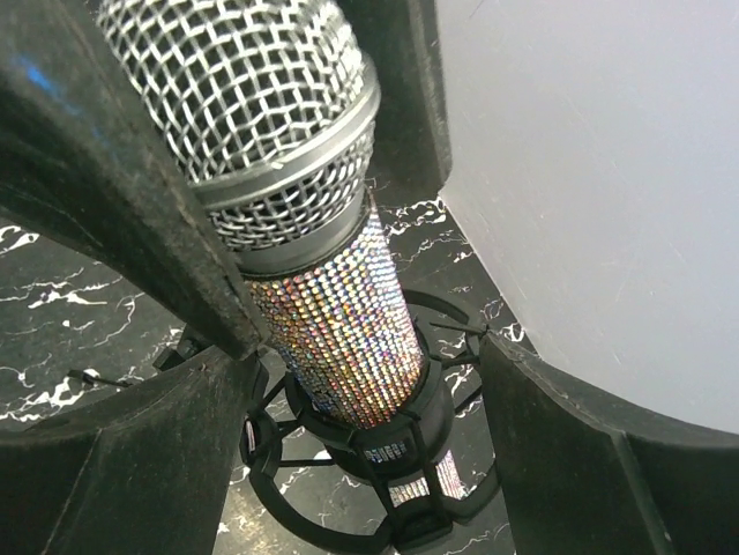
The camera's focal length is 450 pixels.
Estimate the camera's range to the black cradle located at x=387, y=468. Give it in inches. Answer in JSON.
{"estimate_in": 5.7}
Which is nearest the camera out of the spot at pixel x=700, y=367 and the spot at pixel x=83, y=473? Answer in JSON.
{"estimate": "spot at pixel x=83, y=473"}
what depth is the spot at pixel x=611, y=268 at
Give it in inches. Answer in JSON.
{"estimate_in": 20.8}
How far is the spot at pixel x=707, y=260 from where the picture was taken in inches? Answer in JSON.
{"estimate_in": 17.6}
